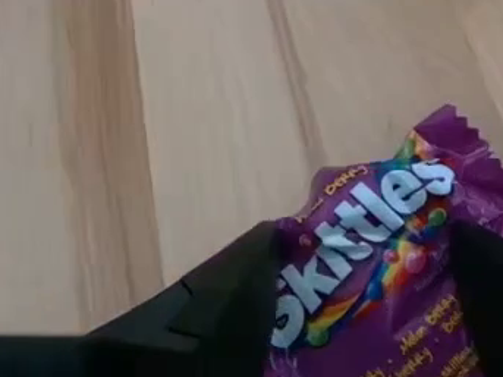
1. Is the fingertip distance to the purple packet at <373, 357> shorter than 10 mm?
Nope.
